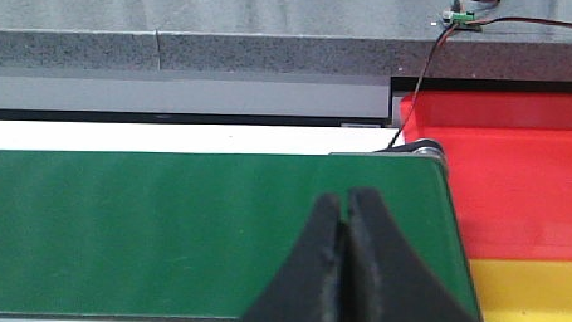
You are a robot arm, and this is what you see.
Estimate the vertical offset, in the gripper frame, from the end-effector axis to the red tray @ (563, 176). 7.7 inches down.
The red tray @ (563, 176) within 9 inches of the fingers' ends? No.
